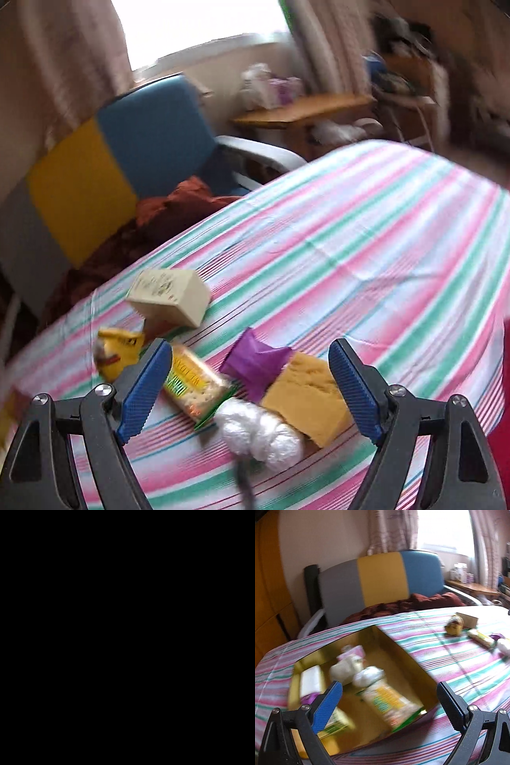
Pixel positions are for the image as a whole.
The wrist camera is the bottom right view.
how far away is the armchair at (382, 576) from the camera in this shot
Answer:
36.0 inches from the camera.
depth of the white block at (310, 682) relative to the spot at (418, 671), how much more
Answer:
Around 1.6 inches, I think.
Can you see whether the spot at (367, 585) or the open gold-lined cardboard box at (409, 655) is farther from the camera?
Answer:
Looks like the spot at (367, 585).
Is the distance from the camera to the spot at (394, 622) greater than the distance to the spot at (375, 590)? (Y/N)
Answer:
N.
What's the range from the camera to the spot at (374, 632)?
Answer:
I'd say 14.2 inches.
